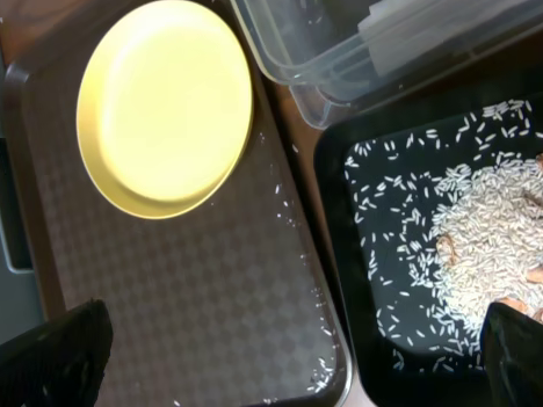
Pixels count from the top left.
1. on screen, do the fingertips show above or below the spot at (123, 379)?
above
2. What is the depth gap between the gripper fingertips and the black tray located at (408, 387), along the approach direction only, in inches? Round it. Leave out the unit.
4
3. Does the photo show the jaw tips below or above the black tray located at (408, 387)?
above
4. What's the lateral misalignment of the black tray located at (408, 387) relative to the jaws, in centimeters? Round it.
8 to the right
